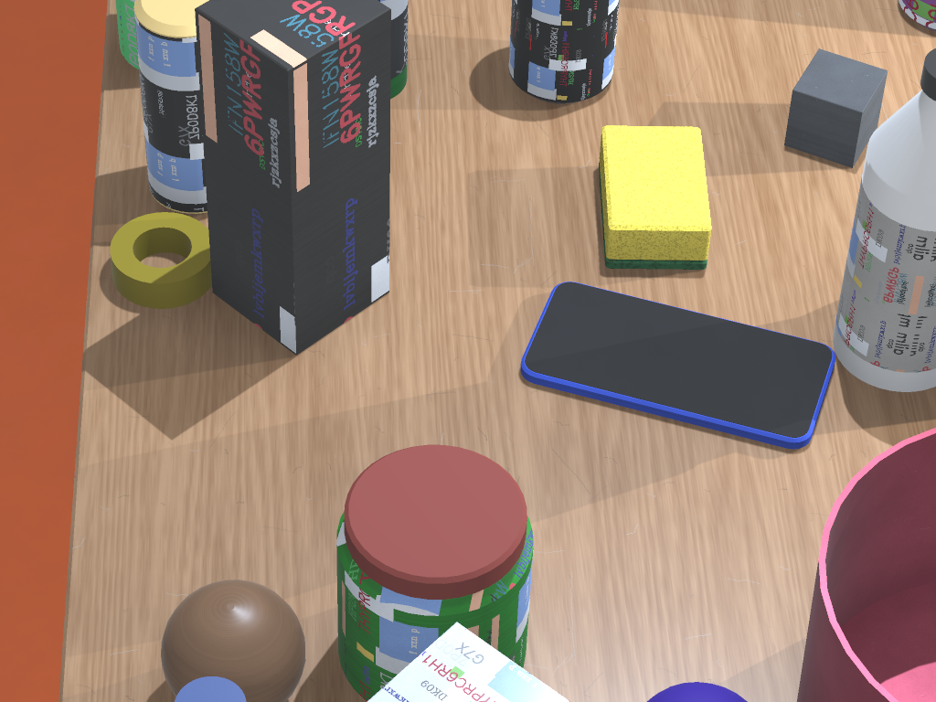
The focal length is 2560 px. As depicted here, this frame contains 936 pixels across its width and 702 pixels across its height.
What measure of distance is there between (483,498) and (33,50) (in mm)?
1510

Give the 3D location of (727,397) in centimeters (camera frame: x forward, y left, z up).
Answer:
(134.1, -13.5, -2.4)

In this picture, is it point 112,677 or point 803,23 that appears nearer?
point 112,677

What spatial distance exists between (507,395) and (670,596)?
6.10 inches

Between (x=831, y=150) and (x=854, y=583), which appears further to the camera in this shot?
(x=831, y=150)

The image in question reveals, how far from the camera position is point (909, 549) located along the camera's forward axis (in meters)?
1.236

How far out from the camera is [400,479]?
116.5cm

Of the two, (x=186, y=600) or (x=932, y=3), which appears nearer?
(x=186, y=600)

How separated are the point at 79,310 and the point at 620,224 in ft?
3.291

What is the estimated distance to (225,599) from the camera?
1.164 metres

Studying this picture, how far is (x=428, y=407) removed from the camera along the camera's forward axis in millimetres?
1341

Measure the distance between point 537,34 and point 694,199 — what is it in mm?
146

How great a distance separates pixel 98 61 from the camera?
2.546m

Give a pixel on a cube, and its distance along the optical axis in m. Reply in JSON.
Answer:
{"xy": [835, 108], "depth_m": 1.458}

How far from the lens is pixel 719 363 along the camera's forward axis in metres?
1.358

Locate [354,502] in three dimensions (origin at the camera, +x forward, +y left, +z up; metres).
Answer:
(1.155, 0.051, -0.068)

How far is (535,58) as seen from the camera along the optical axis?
58.66 inches

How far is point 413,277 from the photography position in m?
1.409
